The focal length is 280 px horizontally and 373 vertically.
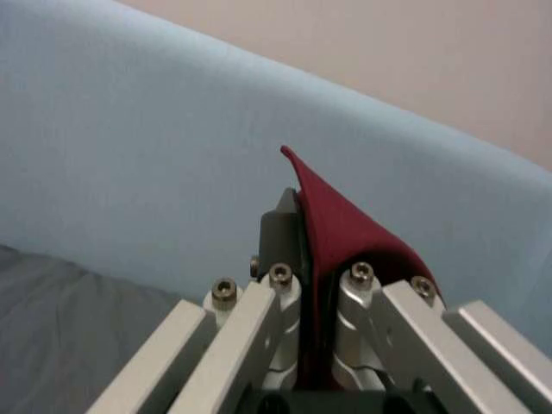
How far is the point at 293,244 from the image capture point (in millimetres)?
103

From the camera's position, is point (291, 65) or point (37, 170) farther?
point (291, 65)

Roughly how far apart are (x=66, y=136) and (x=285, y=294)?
1.739ft

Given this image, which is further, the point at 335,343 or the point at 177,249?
the point at 177,249

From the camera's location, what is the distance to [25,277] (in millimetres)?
441

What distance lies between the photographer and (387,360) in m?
0.077

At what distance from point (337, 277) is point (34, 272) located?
55.4 centimetres

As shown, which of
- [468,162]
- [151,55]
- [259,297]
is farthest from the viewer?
[468,162]

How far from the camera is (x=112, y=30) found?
44.3 cm

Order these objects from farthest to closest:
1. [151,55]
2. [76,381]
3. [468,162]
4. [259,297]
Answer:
[468,162]
[151,55]
[76,381]
[259,297]

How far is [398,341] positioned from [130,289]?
1.711 feet

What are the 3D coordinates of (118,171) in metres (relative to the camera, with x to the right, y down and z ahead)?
(-0.273, -0.051, 0.490)

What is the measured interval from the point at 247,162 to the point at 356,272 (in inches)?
17.34

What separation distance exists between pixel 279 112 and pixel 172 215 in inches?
9.59

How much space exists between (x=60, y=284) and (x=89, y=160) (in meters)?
0.161

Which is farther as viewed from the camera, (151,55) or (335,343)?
(151,55)

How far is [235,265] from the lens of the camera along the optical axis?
557 mm

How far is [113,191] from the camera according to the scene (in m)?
0.496

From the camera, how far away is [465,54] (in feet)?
2.059

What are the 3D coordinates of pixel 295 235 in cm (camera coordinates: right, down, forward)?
(0.9, 0.7, 10.7)

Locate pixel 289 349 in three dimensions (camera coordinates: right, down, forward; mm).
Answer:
(5, 34, 89)

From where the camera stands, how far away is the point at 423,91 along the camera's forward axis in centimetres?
64.8

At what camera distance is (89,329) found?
0.402 meters
